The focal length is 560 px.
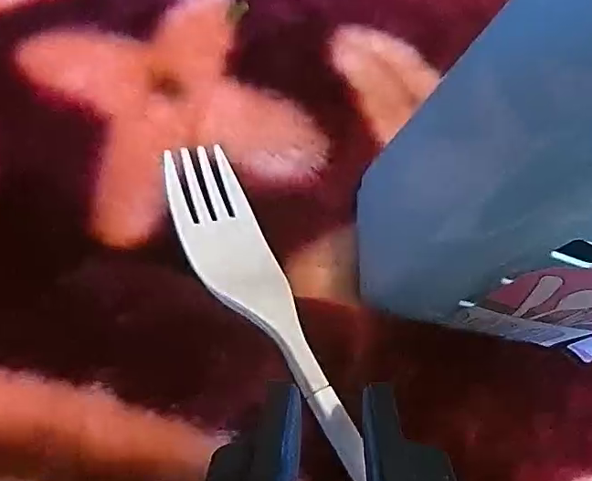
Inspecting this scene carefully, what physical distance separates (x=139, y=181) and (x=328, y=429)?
88 mm

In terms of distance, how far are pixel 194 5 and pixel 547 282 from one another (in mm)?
151

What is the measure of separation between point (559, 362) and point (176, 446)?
122 millimetres

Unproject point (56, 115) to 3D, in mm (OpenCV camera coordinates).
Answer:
(-73, -38, 157)

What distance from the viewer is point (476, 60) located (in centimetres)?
12.5

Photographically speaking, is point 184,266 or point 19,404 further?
point 184,266

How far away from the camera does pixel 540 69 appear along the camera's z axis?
0.101m

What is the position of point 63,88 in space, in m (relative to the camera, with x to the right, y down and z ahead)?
(-0.072, -0.047, 0.160)

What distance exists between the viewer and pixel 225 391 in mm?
134

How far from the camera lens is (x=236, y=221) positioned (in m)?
0.158

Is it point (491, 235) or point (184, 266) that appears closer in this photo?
point (491, 235)

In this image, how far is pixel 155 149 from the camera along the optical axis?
0.165 meters

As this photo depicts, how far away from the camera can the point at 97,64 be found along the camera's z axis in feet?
0.544

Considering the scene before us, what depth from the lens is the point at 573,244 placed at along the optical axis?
10.8 centimetres

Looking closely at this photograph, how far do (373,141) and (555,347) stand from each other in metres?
0.092

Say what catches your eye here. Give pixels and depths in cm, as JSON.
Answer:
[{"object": "utensil box", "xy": [541, 175], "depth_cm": 10.1}, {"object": "plush blanket", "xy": [57, 266], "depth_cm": 13.8}]

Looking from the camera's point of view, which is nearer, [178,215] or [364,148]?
[178,215]

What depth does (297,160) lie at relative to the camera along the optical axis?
177mm
